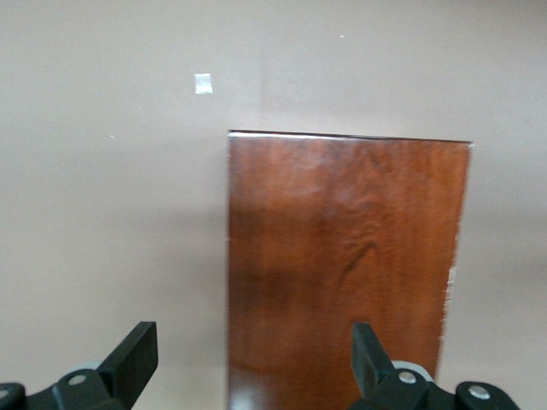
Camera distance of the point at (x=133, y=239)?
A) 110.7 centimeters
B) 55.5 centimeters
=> B
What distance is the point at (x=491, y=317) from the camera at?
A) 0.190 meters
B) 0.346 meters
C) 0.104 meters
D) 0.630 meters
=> D
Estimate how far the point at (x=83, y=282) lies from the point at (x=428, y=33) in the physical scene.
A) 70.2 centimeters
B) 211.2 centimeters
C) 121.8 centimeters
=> A
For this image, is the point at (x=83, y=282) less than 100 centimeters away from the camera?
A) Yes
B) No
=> A
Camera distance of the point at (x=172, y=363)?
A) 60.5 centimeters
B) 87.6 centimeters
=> A
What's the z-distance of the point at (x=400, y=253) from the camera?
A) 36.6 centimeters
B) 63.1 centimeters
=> A
